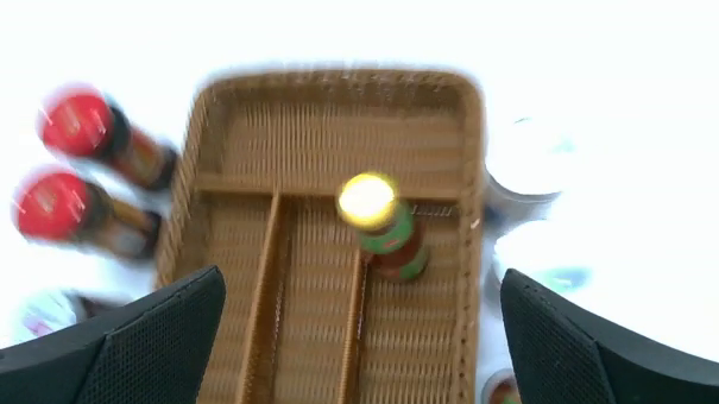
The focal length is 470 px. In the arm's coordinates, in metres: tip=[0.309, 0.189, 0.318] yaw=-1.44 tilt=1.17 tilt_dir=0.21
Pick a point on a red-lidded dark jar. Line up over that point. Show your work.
Red-lidded dark jar: at (62, 208)
Where the gripper would land: (430, 333)
Offset right in the picture ~ -0.291 m
Offset up in the picture ~ 0.092 m
Picture right, in the arm's axes = (cos(yaw), sin(yaw)) = (cos(-1.44), sin(-1.44)) = (0.130, -0.991)
Picture up, in the arm's axes = (-sin(yaw), cos(yaw)) = (0.991, 0.130)
Move = offset right * picture right + offset up * picture up = -0.291 * (0.130, -0.991) + 0.092 * (0.991, 0.130) = (0.053, 0.300) m
New position = tip + move = (0.309, 0.189) + (0.053, 0.300) = (0.362, 0.489) m
Length of the move = sqrt(0.053**2 + 0.300**2) = 0.305 m
Already lined up (within 0.02 m)? 0.305 >= 0.02, so no
